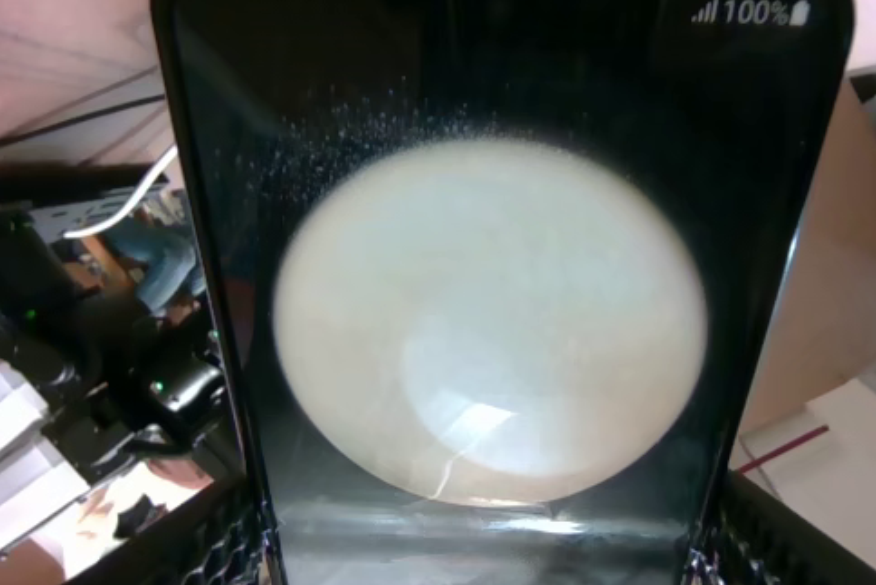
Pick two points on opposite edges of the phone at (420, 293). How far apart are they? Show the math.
True size ≈ 7.2 cm
Edges: (210, 293), (775, 293)
Apparent size = 775 - 210 = 565 px
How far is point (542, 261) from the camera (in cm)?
7.0
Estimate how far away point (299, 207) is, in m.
0.07
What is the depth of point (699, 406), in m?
0.08
